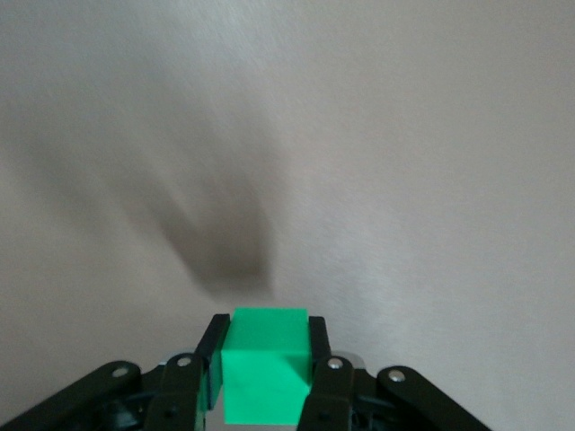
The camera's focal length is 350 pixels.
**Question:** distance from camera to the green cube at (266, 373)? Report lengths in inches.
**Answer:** Along the camera's viewing axis, the green cube at (266, 373) is 5 in out.

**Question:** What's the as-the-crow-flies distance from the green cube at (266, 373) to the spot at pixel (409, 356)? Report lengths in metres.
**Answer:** Measured in 3D, the distance from the green cube at (266, 373) to the spot at pixel (409, 356) is 0.14 m.

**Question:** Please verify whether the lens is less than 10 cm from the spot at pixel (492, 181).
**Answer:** no

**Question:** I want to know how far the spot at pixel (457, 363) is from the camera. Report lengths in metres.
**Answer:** Relative to the camera, the spot at pixel (457, 363) sits at a depth of 0.23 m.

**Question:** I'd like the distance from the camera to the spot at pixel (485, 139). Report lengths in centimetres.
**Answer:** Relative to the camera, the spot at pixel (485, 139) sits at a depth of 19 cm.

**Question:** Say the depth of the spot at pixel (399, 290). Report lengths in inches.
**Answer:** In camera coordinates, the spot at pixel (399, 290) has a depth of 8 in.

